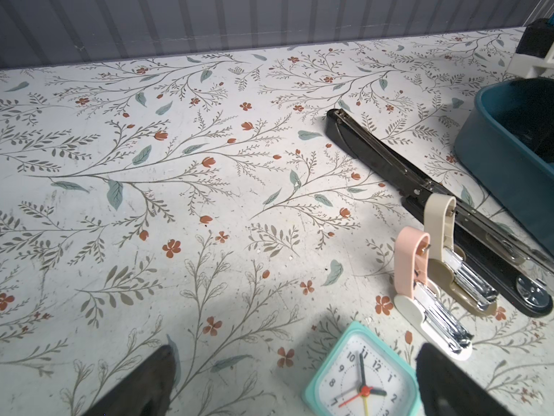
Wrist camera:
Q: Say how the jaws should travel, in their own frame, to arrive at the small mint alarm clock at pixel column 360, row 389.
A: right 4.4 cm, down 7.6 cm, forward 3.3 cm
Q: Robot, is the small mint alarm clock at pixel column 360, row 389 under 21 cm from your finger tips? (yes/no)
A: yes
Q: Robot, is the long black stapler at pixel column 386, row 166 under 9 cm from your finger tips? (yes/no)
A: no
